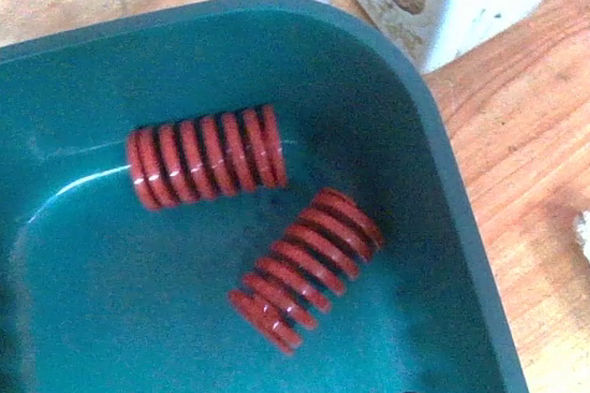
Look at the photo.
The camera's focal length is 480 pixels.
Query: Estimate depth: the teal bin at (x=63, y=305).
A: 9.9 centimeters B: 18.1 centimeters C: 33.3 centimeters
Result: B
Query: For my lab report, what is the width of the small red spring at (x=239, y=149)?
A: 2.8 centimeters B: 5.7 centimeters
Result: A
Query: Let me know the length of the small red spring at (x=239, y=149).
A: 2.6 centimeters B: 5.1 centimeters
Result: B
